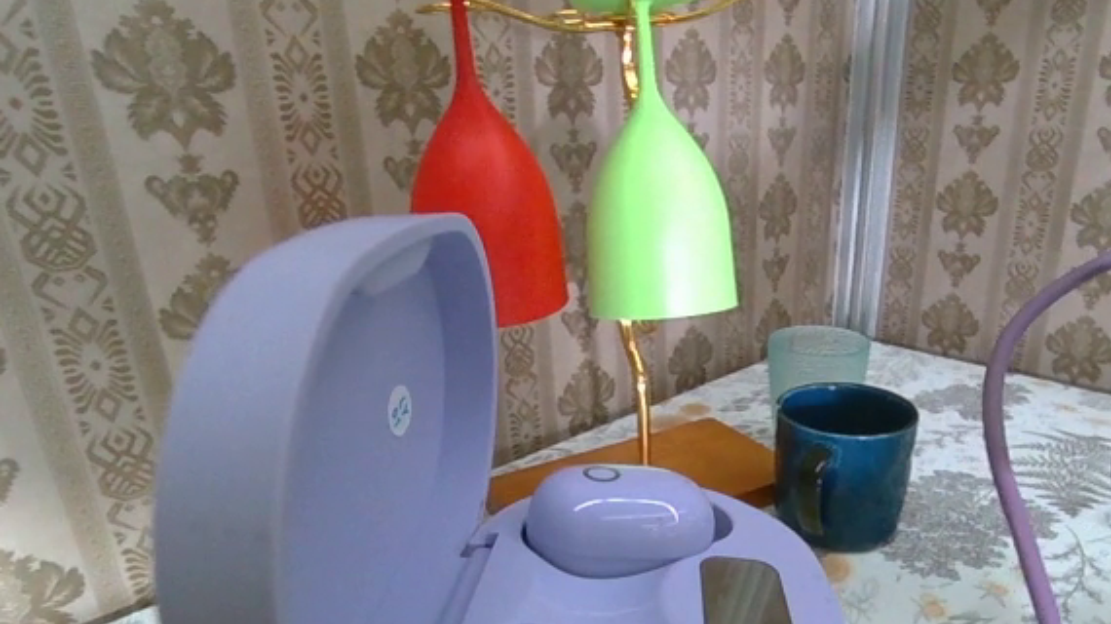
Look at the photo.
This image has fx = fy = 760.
<question>If a card slides sideways across the lens and the cup is still visible after the purple earbud at [605, 521] is hidden, which side did the card come from, right or left?</question>
<answer>Left</answer>
<question>Suppose the cup gets the label 'smaller item' and the purple earbud at [605, 521] gets 'larger item'. Is that labeling mistaken?</question>
<answer>Yes</answer>
<question>If a camera held a short fixed distance away must tile images to capture a whole object, which of the cup or the purple earbud at [605, 521] would need more tiles?</question>
<answer>The cup</answer>
<question>If a flash went off at the camera, which object would its light reach last, the purple earbud at [605, 521] or the cup?</question>
<answer>The cup</answer>
<question>If this photo were rotated a quarter turn clockwise, would the cup end up above or below the purple earbud at [605, 521]?</question>
<answer>Below</answer>
<question>A time-of-flight sensor at the camera times light round trips. Which gives the shorter round trip: the purple earbud at [605, 521] or the cup?</question>
<answer>The purple earbud</answer>
